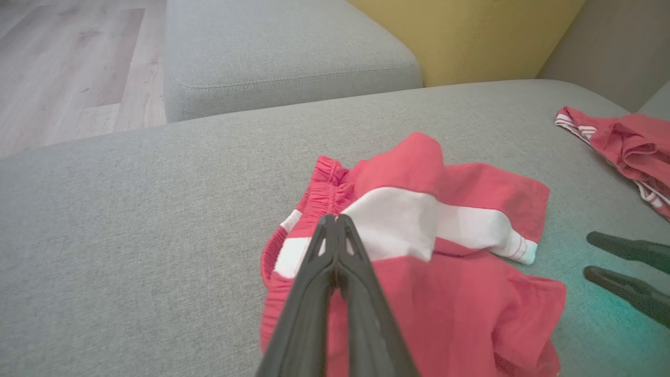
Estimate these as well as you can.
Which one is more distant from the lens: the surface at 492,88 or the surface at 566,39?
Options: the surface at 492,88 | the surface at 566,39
the surface at 566,39
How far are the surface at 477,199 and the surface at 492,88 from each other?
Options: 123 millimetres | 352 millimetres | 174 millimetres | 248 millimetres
352 millimetres
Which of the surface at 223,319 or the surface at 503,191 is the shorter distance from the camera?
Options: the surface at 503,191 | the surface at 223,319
the surface at 223,319
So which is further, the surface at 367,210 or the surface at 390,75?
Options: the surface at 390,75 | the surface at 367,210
the surface at 390,75
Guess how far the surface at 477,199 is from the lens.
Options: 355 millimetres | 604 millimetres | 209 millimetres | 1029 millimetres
209 millimetres
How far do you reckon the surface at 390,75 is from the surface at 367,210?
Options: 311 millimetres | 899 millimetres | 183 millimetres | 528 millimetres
528 millimetres
